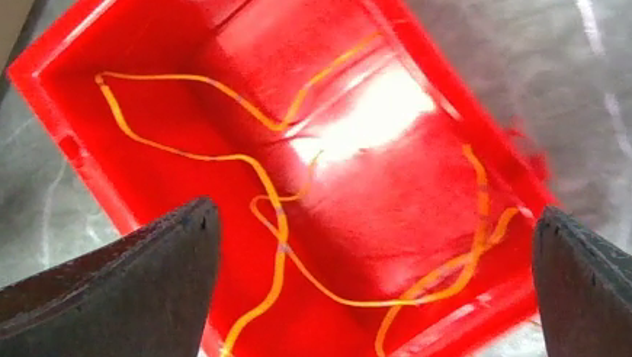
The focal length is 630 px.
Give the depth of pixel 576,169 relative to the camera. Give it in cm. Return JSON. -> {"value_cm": 23.8}
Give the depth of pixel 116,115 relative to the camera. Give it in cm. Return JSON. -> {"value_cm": 23.5}
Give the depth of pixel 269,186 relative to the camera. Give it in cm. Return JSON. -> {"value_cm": 27.8}
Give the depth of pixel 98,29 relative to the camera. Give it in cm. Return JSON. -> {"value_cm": 21.4}
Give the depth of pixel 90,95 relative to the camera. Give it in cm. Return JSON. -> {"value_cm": 23.1}
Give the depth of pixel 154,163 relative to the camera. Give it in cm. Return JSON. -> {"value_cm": 23.9}
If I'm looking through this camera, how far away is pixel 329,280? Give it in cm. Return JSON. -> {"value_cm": 27.9}
